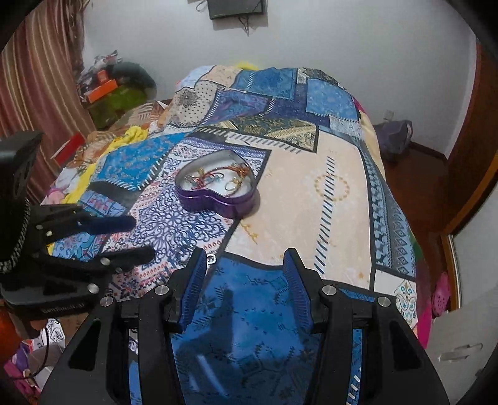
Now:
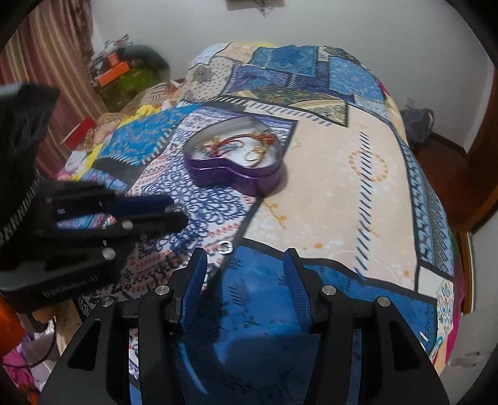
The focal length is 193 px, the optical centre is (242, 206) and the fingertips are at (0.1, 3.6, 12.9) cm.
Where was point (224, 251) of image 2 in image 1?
[210, 262]
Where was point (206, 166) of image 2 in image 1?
[194, 195]
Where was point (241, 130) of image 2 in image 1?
[222, 161]
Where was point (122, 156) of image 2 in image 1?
[119, 182]
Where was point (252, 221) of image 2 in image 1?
[231, 239]
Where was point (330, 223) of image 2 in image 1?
[294, 238]
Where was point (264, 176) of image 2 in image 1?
[240, 202]
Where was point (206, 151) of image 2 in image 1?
[193, 182]
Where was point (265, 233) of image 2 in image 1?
[242, 247]
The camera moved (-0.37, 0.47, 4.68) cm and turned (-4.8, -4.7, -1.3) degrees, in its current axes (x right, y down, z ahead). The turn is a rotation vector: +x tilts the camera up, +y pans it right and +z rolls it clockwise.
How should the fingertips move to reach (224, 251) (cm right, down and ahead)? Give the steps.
In image 1: (210, 262)
Lens distortion: small
With the camera's turn undone = (210, 262) rotated by (4.8, 4.7, 1.3) degrees = (226, 244)
Shift in y = 244 - 251 = -7 px, too small to triangulate
Depth by eye ≈ 14.3 cm
Right of the camera = (x - centre x) × depth / focal length = (224 - 242) × 14.3 / 193 = -1.3 cm
Down from the camera = (y - centre y) × depth / focal length = (251 - 206) × 14.3 / 193 = 3.3 cm
From the fingertips = (right, down, depth) - fingertips = (-1.3, 3.3, 14.3) - (0.1, 3.6, 12.9) = (-1.4, -0.3, 1.4) cm
Would the fingertips close on that exact spot? maybe
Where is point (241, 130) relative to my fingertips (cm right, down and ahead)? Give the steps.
In image 1: (222, 161)
Lens distortion: too large to triangulate
Depth by eye ≈ 20.8 cm
Right of the camera ≈ -0.1 cm
Down from the camera ≈ -8.7 cm
From the fingertips = (right, down, depth) - fingertips = (-0.1, -8.7, 20.8) - (0.1, 3.6, 12.9) = (-0.2, -12.3, 7.9) cm
Would the fingertips close on that exact spot? no
